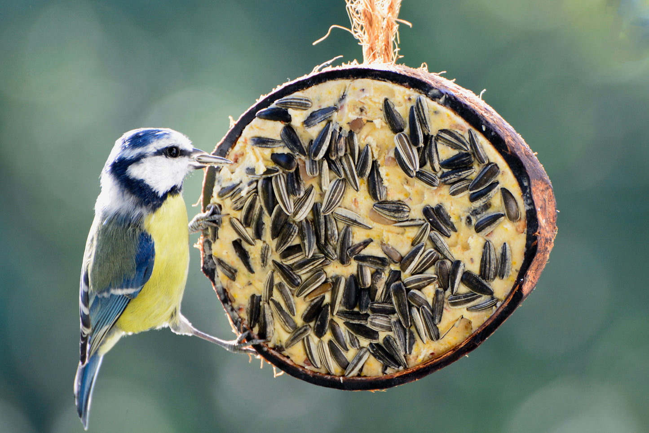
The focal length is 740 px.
In reality, the coconut shell half at (477,122) is 11.5cm wide.
In reality, the sunflower seed at (488,262) is 0.5cm wide.
The longest measurement of the bird at (139,250) is around 11.8cm.
At its longest, the sunflower seed at (488,262) measures roughly 1.3cm.
The camera sees the coconut shell half at (477,122) at a depth of 24.0cm.
The range from the camera to the sunflower seed at (488,262) is 24.8cm.
